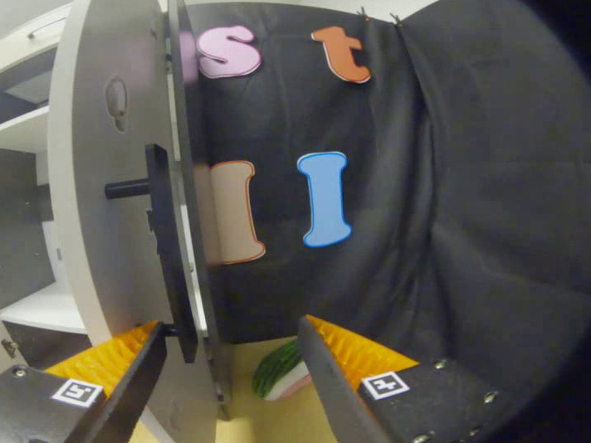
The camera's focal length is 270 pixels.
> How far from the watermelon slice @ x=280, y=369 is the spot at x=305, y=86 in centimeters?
88.9
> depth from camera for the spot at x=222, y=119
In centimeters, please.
66.9
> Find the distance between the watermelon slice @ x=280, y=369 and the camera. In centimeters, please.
57.6
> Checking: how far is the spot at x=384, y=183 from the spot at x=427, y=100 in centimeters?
40.3
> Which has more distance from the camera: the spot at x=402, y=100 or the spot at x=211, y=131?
spot at x=402, y=100
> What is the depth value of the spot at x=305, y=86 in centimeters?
71.2
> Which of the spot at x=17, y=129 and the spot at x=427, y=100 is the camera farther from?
spot at x=427, y=100
